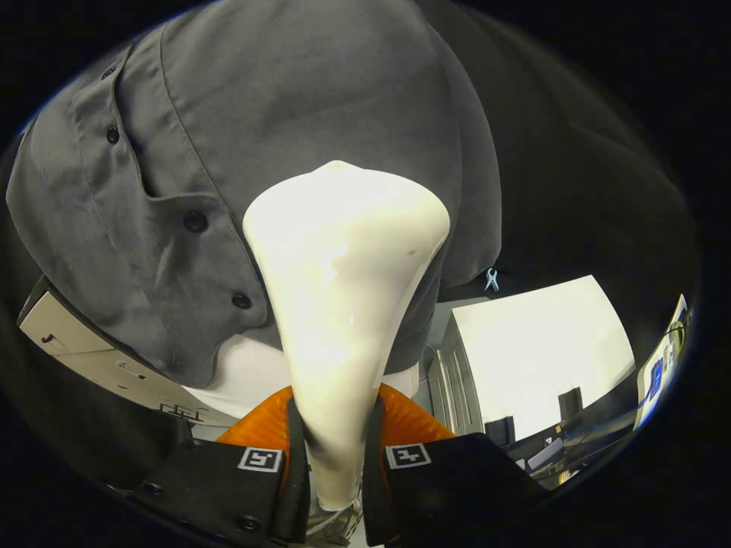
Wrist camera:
Judging by eye, pixel <165, 135> is 8.7 cm from the camera.
The Euclidean distance from pixel <165, 135> to pixel <176, 227> measures 7.3 cm.
The distance between the lens and pixel <361, 323> is 10.5 cm.
From where the picture was taken, pixel <161, 199> is about 11.0 cm away.
The vector from pixel <161, 199> to pixel <129, 337> has a length of 19.9 cm.
The actual distance between pixel <361, 323> and pixel <387, 171> is close to 8.8 cm.
